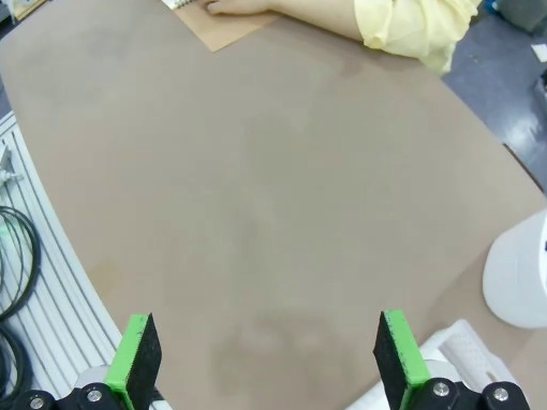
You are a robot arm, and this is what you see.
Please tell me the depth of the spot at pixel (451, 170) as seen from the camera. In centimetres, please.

Close to 51.2 centimetres.

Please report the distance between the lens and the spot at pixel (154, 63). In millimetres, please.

The depth is 580 millimetres.

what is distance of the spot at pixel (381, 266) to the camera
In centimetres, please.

Estimated at 47.2 centimetres.

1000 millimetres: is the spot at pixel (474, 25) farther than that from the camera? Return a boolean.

true

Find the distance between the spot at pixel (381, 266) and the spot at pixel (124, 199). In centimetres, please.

About 35.0 centimetres, straight-line.

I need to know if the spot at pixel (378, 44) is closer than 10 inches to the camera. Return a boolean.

false

